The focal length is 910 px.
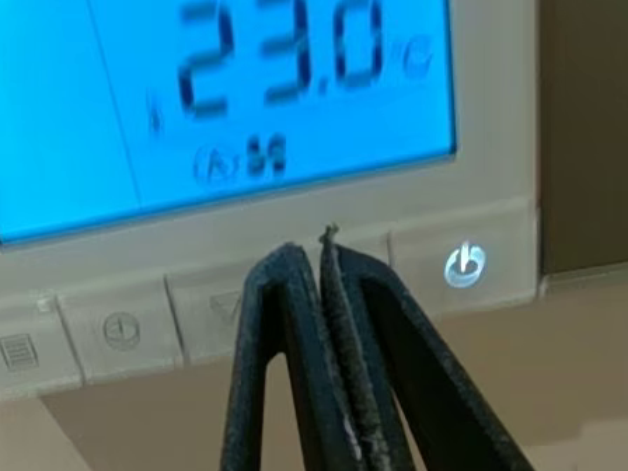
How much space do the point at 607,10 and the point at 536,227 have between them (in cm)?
3.0

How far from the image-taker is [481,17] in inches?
4.68

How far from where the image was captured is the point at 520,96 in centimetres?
12.4

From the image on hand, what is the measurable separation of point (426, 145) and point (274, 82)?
0.073 feet

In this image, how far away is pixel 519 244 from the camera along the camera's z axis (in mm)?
133

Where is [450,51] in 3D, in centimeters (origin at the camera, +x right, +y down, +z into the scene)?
(1.7, -2.3, 12.0)

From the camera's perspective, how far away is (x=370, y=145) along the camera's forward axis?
0.124 m

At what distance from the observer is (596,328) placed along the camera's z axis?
16.3cm

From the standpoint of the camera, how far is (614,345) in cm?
16.5

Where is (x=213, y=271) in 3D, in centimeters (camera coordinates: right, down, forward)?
(-1.5, 0.5, 12.8)

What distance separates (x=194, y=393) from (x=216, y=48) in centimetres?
6.6

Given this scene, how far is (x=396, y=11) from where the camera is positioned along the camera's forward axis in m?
0.117

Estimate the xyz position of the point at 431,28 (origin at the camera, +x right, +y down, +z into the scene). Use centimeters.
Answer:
(1.4, -2.6, 11.9)

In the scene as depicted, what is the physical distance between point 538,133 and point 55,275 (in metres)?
0.071

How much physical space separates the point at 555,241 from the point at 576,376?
0.038 metres

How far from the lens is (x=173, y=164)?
121 mm

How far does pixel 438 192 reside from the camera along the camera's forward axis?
5.03 inches

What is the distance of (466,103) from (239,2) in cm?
3.2
